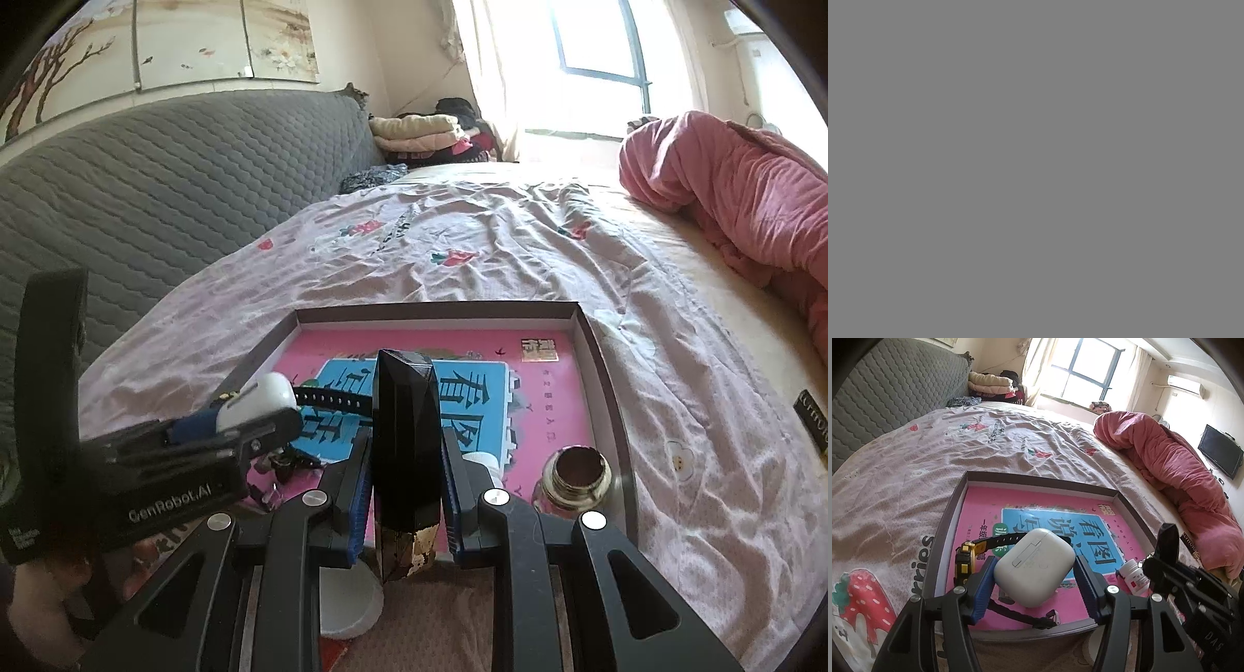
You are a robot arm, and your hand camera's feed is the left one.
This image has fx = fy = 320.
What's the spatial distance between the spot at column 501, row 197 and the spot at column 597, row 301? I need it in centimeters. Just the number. 43.2
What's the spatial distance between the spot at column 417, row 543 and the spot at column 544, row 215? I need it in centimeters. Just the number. 62.5
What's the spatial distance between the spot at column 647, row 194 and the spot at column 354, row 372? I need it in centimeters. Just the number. 90.3
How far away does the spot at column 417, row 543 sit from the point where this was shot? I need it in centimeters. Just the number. 9.4
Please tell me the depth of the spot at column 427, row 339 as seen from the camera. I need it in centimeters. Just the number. 30.2
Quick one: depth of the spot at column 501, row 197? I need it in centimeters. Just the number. 63.2
